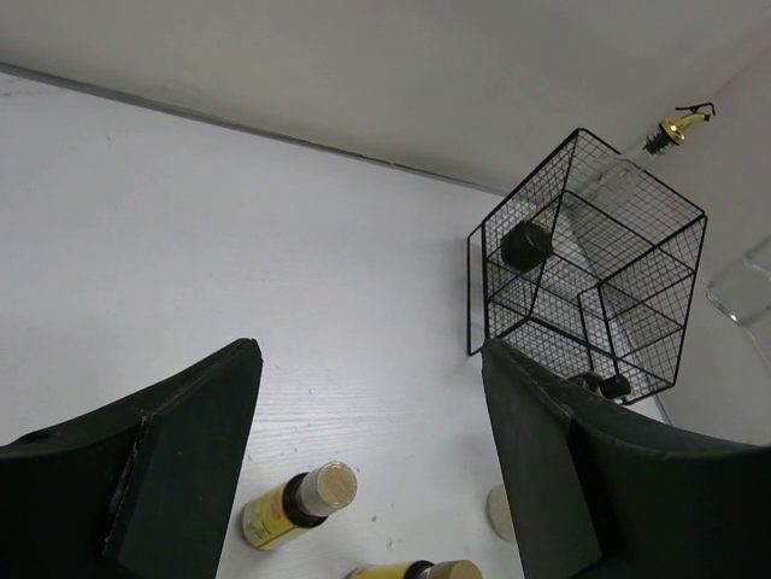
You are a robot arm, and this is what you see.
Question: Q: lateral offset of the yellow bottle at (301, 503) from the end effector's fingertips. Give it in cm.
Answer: 5.0cm to the left

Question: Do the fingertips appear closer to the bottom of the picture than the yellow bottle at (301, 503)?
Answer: no

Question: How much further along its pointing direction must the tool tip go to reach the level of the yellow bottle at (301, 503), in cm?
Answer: 0.5cm

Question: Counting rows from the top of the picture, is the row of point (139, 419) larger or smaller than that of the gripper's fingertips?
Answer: larger

